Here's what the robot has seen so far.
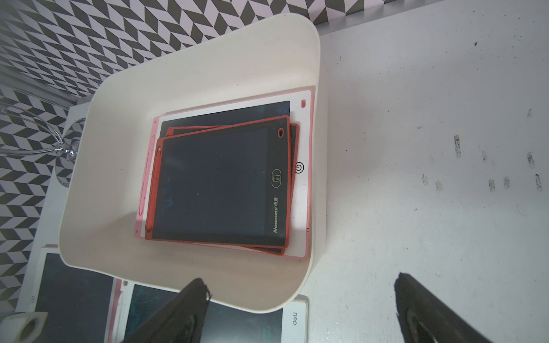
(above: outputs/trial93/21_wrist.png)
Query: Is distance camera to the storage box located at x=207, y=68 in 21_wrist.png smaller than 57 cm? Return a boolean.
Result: true
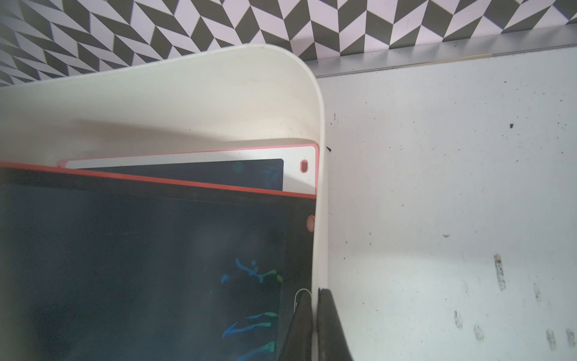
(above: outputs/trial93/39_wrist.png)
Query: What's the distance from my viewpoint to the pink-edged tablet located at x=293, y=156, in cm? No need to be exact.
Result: ~17 cm
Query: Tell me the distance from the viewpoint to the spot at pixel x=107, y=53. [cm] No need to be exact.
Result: ~23 cm
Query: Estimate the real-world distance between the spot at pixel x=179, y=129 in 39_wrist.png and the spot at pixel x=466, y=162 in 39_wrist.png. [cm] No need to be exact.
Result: ~25 cm
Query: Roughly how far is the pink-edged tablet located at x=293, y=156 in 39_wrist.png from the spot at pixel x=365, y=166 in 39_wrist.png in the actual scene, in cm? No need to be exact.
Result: ~7 cm
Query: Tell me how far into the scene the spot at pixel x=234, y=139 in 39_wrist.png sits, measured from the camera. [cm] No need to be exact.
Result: ~18 cm
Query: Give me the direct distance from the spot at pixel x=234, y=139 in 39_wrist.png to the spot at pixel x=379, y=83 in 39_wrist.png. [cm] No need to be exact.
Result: ~15 cm
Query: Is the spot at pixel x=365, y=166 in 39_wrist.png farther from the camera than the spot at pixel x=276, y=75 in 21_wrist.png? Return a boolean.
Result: false
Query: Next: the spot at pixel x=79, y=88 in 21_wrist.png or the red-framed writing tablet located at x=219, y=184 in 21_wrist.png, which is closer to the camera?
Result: the red-framed writing tablet located at x=219, y=184 in 21_wrist.png
